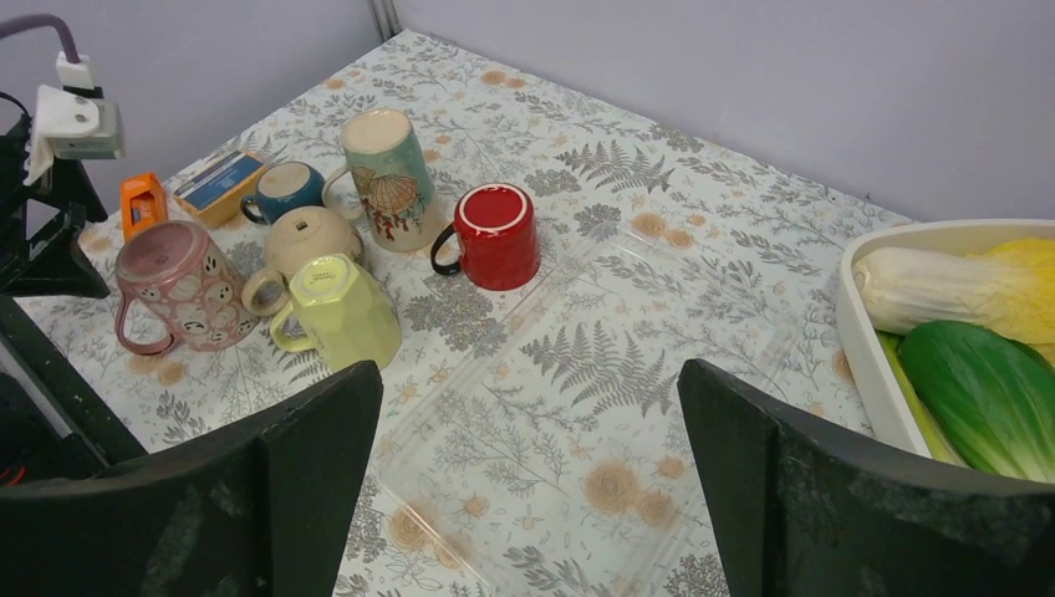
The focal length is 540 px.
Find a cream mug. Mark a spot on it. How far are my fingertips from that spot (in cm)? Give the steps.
Where the fingertips would meet: pixel (529, 371), depth ≈ 14.9 cm
Cream mug: pixel (309, 235), depth ≈ 53.9 cm
Forward = object depth - fingertip depth = 53.9 - 14.9 = 39.0 cm
Right of the fingertips ≈ -22.4 cm
Down from the fingertips ≈ -8.8 cm
Distance = √(forward² + right² + down²) = √(39.0² + (-22.4)² + (-8.8)²) = 45.8 cm
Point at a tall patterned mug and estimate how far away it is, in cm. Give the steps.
Position in the image: (401, 208)
Edges: (352, 118), (399, 251)
Size in pixels = √((399 - 352)² + (251 - 118)²) = 141 px
Physical size ≈ 15.4 cm
Distance = focal length · physical size / size in pixels = 540 · 15.4 / 141 = 59.0 cm
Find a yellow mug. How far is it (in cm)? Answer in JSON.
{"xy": [339, 304], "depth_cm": 46.6}
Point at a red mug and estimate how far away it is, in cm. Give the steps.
Position in the image: (499, 260)
Edges: (476, 283), (510, 186)
Size in pixels = √((510 - 476)² + (283 - 186)²) = 103 px
Physical size ≈ 11.0 cm
Distance = focal length · physical size / size in pixels = 540 · 11.0 / 103 = 57.7 cm
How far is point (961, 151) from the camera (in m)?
0.55
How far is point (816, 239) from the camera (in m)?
0.61
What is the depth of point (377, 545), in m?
0.45
